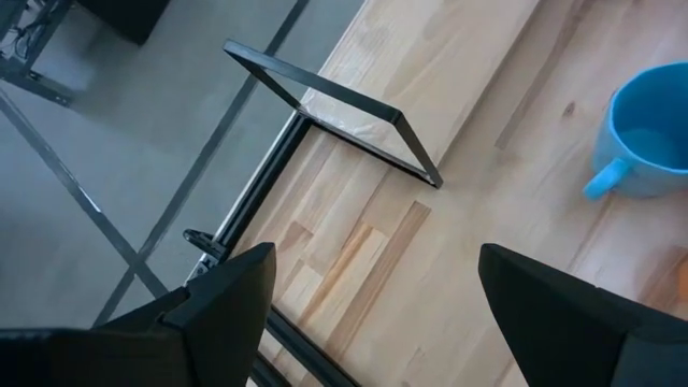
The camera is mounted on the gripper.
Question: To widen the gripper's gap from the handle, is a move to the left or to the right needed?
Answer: Left.

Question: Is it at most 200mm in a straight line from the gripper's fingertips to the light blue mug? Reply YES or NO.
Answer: NO.

